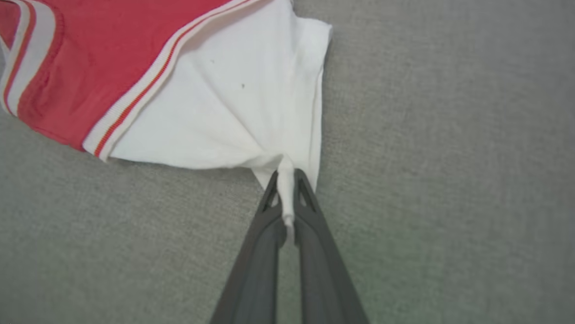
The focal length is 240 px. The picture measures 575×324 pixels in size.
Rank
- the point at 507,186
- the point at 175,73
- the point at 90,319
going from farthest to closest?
1. the point at 175,73
2. the point at 507,186
3. the point at 90,319

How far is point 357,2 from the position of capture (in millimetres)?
180

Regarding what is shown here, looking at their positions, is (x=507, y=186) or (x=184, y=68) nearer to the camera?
(x=507, y=186)

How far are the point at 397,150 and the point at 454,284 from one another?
73mm

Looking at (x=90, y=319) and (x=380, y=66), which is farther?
(x=380, y=66)

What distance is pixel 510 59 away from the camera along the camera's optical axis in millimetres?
169

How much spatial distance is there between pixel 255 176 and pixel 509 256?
0.138 meters

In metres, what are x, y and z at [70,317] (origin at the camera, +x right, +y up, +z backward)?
(-0.105, -0.076, -0.108)

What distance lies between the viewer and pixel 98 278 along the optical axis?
0.371 ft

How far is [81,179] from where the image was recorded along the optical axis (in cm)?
13.0

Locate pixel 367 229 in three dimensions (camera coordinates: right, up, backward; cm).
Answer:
(4.1, -3.5, -12.3)

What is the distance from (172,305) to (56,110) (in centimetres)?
14.5

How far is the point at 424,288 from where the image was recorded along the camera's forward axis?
0.369 feet

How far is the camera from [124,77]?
0.156 meters

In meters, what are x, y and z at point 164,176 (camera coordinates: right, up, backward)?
(-0.068, -0.008, -0.130)

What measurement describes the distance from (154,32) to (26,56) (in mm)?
94

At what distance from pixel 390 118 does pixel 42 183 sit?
0.678 feet

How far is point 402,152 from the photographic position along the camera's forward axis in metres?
0.138

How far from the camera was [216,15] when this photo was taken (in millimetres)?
166

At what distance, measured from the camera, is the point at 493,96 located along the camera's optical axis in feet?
0.512

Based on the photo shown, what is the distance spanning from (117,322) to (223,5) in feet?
0.662

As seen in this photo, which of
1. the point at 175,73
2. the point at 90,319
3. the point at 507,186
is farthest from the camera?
the point at 175,73

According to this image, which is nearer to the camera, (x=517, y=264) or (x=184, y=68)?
(x=517, y=264)
